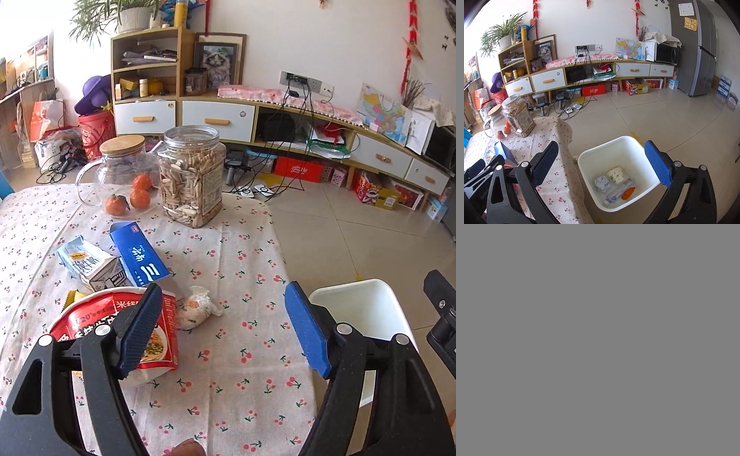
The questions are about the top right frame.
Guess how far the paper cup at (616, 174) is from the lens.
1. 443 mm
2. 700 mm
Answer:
1
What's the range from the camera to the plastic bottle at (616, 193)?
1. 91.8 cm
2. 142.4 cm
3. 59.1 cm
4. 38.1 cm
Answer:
4
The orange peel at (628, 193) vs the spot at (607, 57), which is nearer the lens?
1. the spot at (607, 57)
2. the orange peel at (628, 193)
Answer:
2
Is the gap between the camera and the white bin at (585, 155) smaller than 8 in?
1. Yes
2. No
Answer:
2
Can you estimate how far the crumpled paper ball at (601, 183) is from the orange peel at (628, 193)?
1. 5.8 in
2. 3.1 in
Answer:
1
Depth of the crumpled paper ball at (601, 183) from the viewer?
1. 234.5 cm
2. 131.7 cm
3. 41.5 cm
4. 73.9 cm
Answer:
3
